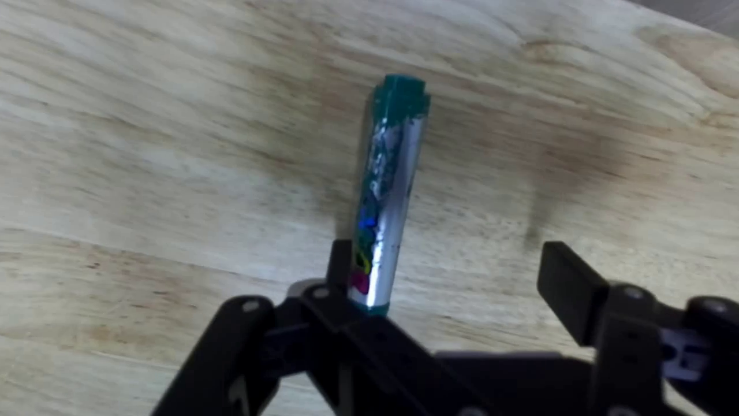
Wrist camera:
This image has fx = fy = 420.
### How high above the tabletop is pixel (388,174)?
17 mm.

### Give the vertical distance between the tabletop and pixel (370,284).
15 mm.

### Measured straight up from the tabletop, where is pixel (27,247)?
0 mm.

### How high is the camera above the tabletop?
160 mm.

